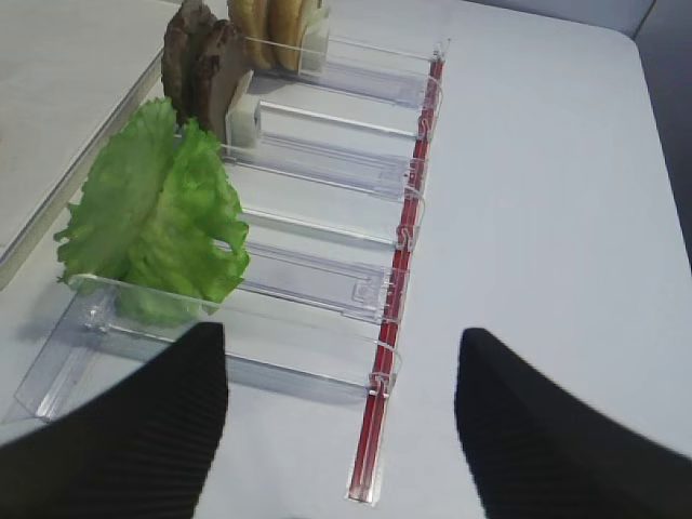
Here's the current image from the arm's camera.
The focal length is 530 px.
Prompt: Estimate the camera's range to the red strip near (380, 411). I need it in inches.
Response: 11.5 inches

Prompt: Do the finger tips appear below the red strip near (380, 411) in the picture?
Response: No

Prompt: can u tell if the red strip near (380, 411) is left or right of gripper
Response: Right

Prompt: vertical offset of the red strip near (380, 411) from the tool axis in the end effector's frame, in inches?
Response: 5.0 inches down

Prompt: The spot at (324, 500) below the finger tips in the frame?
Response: Yes

